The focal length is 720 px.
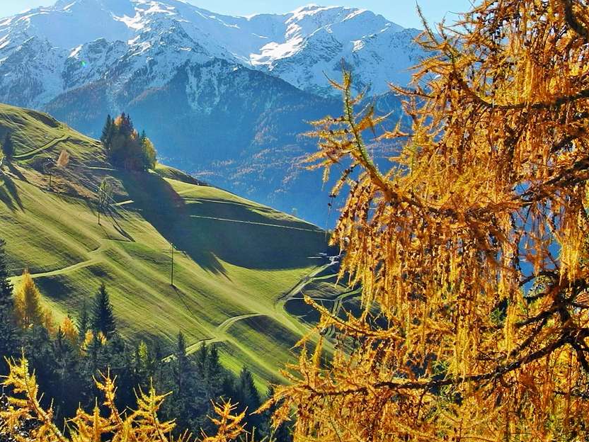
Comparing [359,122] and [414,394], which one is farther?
[414,394]

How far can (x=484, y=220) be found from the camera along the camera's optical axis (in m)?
5.55

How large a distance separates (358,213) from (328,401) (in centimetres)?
210

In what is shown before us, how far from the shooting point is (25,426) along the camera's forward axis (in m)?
26.9

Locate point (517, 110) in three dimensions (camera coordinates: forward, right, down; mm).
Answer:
(5842, 1614, -846)

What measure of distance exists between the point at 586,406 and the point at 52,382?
63.4m

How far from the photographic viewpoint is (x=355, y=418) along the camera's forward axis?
6917 millimetres

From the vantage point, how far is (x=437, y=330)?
6.42 meters

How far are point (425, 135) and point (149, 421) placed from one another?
12.1 ft

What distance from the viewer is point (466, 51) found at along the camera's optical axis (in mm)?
6352

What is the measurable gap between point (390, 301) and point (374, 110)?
1505 mm

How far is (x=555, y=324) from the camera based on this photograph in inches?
257

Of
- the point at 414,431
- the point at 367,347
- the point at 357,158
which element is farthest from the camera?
the point at 367,347

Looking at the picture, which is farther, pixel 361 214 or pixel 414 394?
pixel 414 394

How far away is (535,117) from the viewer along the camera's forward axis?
234 inches

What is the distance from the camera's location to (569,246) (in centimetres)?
574

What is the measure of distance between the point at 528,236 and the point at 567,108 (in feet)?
3.33

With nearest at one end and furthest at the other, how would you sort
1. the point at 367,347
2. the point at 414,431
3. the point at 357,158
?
the point at 357,158, the point at 414,431, the point at 367,347

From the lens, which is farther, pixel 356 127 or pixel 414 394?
pixel 414 394

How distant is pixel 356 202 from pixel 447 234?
2.19ft

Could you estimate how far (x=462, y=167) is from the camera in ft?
20.3

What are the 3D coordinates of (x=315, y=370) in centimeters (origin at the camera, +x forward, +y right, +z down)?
(697, 15, 137)

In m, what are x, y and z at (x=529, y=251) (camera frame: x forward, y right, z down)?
(5.93, 1.69, 0.21)
